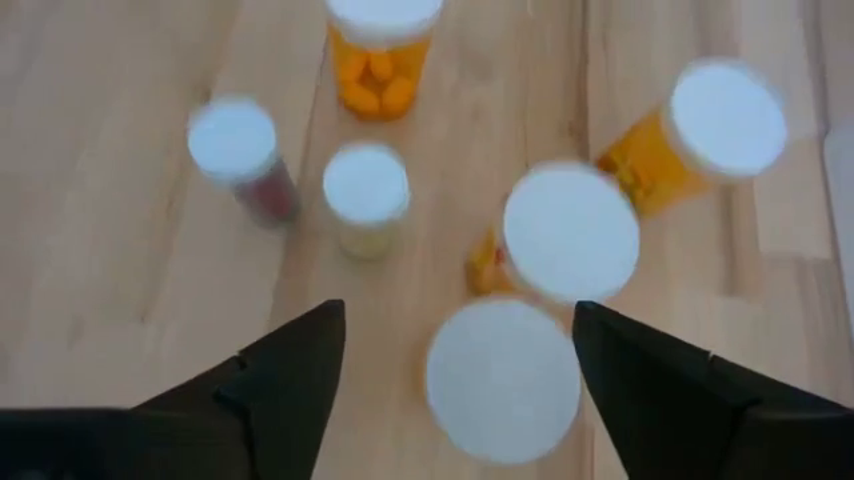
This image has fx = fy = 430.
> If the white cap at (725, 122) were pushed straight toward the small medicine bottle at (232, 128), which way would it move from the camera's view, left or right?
Left.
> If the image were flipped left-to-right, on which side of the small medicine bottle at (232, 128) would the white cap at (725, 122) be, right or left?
Left.
